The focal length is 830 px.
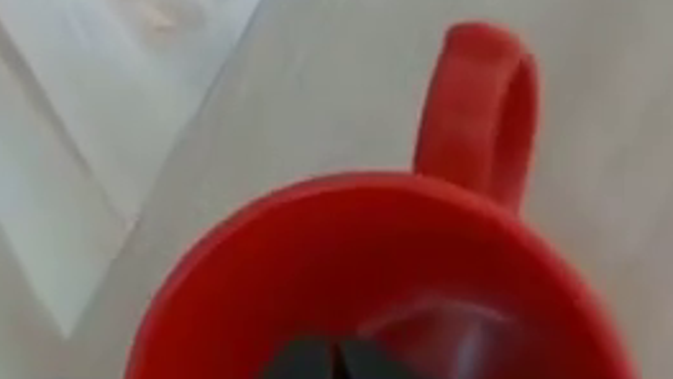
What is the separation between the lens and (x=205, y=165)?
9.81 inches

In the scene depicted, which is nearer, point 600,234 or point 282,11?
point 600,234

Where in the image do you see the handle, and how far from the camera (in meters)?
[484,103], 0.149 meters

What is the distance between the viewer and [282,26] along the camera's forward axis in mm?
249

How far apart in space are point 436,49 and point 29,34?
188 mm

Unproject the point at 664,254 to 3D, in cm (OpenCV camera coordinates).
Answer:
(7.9, 1.6, 20.7)

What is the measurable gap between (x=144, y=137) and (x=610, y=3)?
0.562 feet

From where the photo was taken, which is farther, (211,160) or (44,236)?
(44,236)

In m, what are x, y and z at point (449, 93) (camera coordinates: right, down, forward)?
(0.020, -0.017, 0.151)

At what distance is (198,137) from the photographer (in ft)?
0.825

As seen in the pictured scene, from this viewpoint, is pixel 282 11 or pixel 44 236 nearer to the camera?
pixel 282 11

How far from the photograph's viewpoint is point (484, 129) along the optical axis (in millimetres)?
149

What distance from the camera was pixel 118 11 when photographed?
327 mm

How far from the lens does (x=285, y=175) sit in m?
0.241

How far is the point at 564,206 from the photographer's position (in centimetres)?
21.7

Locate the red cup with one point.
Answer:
[226,316]

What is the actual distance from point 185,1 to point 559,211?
0.560 feet

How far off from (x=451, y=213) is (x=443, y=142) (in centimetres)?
1.5

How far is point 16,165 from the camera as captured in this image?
0.329 metres
